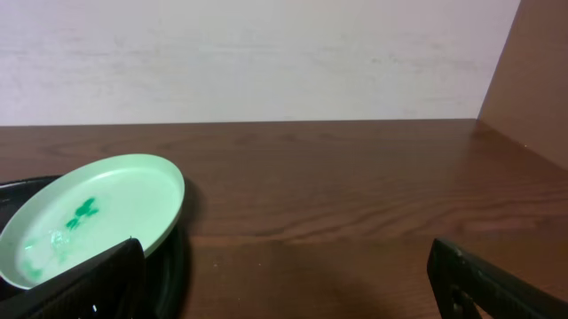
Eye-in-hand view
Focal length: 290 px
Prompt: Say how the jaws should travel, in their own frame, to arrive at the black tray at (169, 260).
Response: Left by 11.0cm, down by 13.5cm, forward by 13.9cm

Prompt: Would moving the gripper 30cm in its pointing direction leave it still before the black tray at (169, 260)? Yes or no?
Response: No

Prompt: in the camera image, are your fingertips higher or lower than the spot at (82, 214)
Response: Lower

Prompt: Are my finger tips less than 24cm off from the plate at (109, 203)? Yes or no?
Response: No

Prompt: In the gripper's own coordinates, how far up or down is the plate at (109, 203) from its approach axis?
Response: Down by 11.3cm

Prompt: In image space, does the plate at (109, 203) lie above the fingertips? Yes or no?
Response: Yes

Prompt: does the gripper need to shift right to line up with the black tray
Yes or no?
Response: No

